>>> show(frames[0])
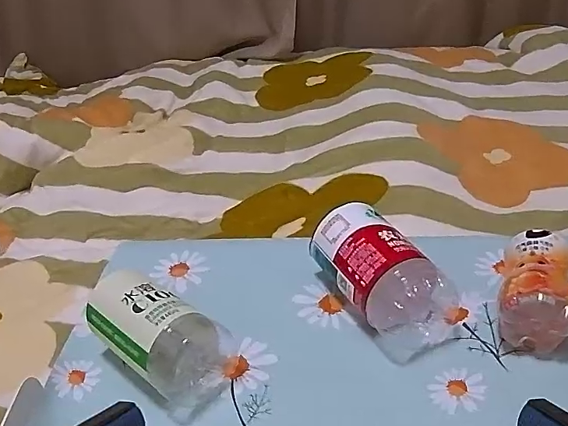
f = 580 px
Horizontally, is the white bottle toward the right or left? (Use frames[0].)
Right

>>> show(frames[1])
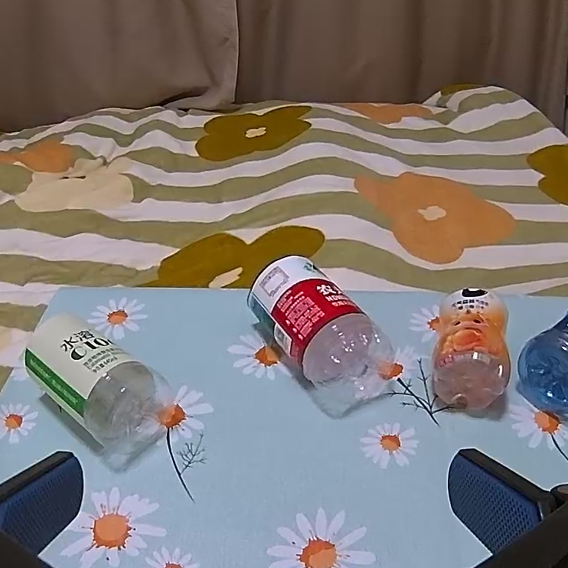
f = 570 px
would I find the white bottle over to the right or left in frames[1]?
Left

